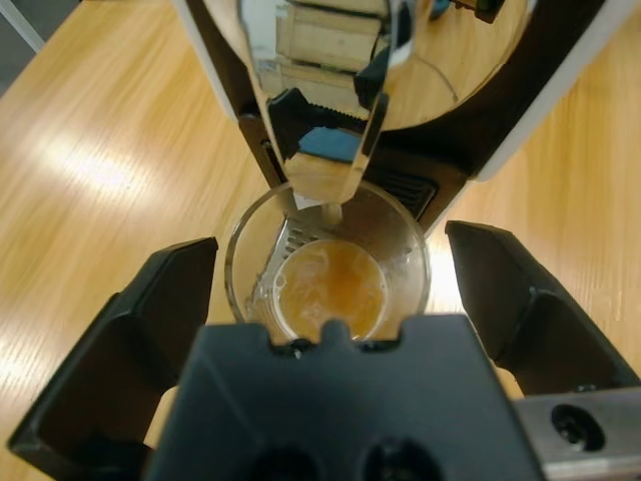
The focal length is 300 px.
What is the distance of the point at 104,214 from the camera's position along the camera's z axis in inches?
9.01

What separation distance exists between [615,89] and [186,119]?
1.255 feet

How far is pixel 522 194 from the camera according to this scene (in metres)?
0.228

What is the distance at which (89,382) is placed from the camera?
62 millimetres

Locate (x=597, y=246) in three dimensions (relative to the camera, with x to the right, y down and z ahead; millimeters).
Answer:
(197, -10, 214)

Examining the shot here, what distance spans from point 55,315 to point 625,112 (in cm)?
48.4

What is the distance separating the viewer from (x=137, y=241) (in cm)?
22.2

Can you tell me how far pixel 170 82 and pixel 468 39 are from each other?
0.297 m

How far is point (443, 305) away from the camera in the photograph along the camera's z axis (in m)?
0.204

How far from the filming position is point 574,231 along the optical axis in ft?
0.714

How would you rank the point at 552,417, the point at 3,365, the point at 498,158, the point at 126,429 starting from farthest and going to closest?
the point at 3,365
the point at 498,158
the point at 126,429
the point at 552,417

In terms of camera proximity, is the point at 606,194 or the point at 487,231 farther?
the point at 606,194

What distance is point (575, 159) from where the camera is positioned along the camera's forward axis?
236mm

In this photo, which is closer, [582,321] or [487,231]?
[582,321]

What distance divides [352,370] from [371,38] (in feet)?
0.170

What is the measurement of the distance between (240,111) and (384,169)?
0.185 ft

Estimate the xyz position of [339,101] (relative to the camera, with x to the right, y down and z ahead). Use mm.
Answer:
(2, -29, 54)

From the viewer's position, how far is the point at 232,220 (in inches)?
8.91

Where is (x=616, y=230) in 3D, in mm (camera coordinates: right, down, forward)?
(215, -21, 217)

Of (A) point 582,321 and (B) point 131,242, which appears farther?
(B) point 131,242

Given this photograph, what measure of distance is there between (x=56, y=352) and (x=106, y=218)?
0.100 m

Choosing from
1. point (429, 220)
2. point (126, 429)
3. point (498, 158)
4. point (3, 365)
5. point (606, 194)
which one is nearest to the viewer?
point (126, 429)

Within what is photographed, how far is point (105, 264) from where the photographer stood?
0.217m
